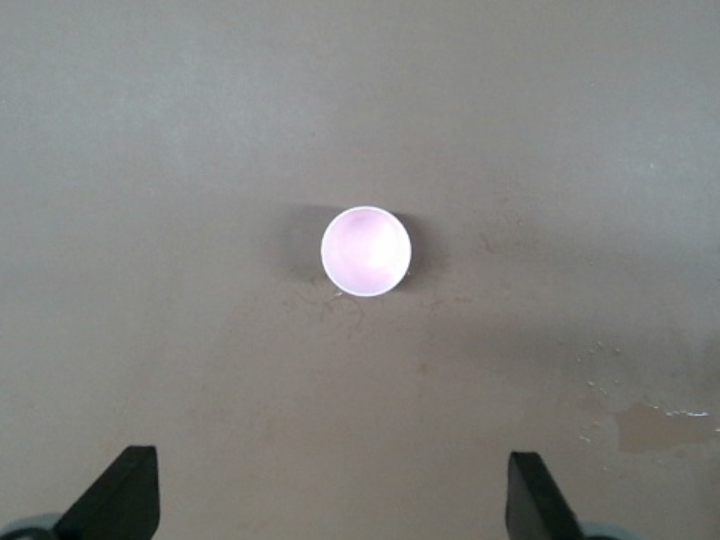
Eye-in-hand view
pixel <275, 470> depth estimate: 629 mm
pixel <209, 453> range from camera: 628 mm
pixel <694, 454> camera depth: 613 mm
